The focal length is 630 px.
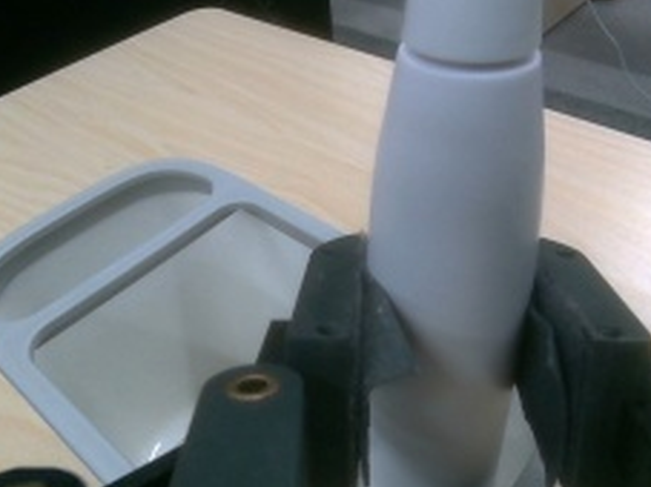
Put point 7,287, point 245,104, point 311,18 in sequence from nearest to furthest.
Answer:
1. point 7,287
2. point 245,104
3. point 311,18

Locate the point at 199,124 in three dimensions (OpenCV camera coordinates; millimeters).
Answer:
(-83, -79, 425)

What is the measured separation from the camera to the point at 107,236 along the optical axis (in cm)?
18.7

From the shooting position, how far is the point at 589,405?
71 millimetres

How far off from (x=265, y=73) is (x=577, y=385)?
0.428 metres

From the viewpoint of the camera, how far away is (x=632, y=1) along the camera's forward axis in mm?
1802

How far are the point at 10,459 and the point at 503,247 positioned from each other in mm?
245

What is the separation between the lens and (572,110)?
143.3 cm

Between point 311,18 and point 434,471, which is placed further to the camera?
point 311,18

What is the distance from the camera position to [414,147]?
0.255 ft

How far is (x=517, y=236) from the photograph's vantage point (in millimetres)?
80

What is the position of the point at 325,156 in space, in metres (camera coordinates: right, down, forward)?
(0.001, -0.053, 0.381)

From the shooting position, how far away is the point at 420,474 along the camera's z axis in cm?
9.2

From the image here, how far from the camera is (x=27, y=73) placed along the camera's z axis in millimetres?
991

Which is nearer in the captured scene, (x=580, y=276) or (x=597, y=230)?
(x=580, y=276)

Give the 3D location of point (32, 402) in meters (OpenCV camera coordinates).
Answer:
(-0.060, 0.033, 0.135)

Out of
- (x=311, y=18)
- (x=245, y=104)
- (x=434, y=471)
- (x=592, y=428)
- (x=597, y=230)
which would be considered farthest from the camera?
(x=311, y=18)

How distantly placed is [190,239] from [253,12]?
47.19 inches

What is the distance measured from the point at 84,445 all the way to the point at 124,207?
0.278 ft

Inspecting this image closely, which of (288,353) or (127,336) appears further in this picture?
(127,336)

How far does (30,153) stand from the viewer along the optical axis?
42.3 centimetres

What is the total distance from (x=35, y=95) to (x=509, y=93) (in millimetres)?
478
